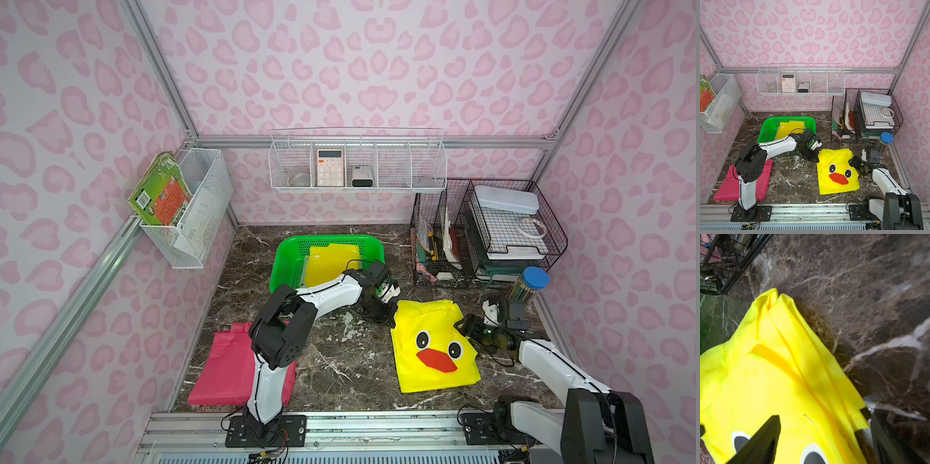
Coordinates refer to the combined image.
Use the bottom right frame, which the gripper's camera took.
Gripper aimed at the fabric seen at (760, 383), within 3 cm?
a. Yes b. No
b. No
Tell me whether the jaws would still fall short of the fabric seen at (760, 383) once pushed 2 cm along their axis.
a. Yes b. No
a. Yes
